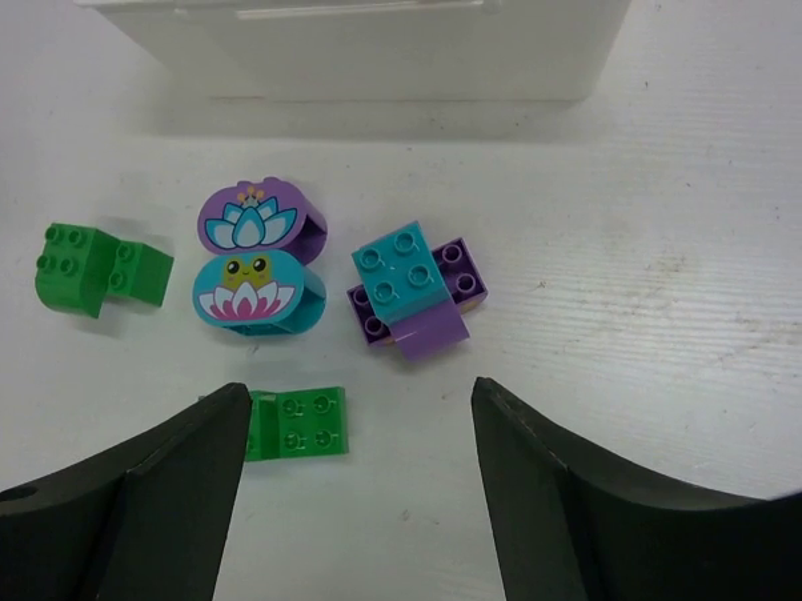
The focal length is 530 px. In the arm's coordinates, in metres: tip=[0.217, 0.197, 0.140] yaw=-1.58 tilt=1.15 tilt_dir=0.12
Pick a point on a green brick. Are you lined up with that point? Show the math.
Green brick: pixel (304, 423)
Going straight down, the gripper lands at: (435, 421)
Error right in the picture ≈ -0.057 m
Error up in the picture ≈ -0.002 m
Picture right, in the arm's axes = (cos(yaw), sin(yaw)) = (cos(-1.58), sin(-1.58)) = (-0.009, -1.000)
Picture up, in the arm's axes = (-sin(yaw), cos(yaw)) = (1.000, -0.009)
Move = error right × picture right + error up × picture up = -0.057 × (-0.009, -1.000) + (-0.002) × (1.000, -0.009) = (-0.001, 0.057) m
New position = tip + move = (0.217, 0.197) + (-0.001, 0.057) = (0.216, 0.254) m
Length of the move = √((-0.001)² + 0.057²) = 0.057 m
Lined up (within 0.02 m)? 0.057 ≥ 0.02, so no
